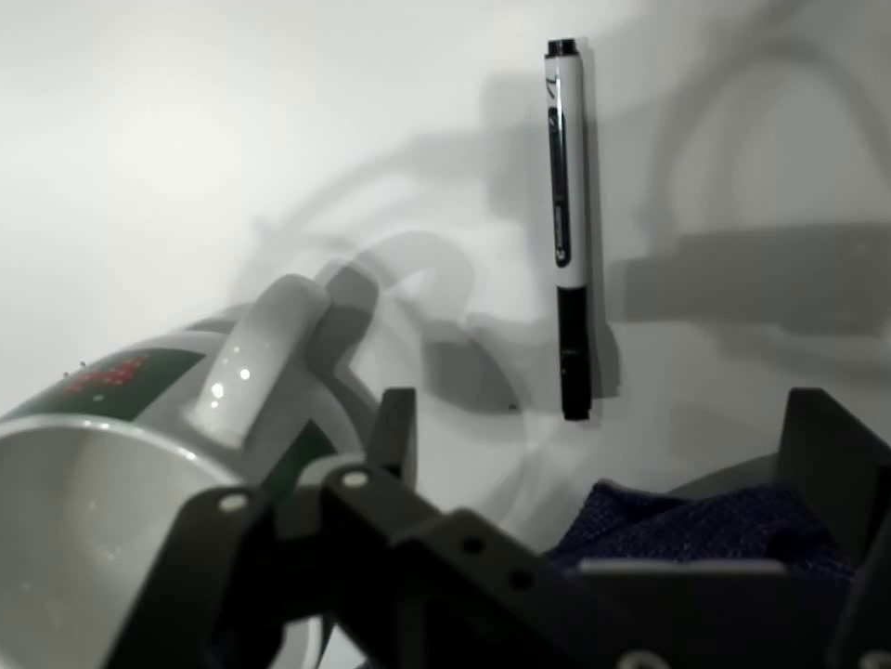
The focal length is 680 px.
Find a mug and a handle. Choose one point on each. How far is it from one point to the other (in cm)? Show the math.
Mug: at (201, 412), depth ≈ 17.8 cm
Handle: at (272, 331), depth ≈ 18.1 cm
Difference in the image plane ≈ 2.8 cm
Depth difference = 18.1 - 17.8 = 0.3 cm
Straight-line distance = √(difference in the image plane² + depth difference²) = √(2.8² + 0.3²) = 2.8 cm
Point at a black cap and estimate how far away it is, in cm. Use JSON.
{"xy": [561, 47], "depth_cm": 20.5}
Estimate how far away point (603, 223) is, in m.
0.227
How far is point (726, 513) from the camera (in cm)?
23.1
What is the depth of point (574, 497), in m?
0.274
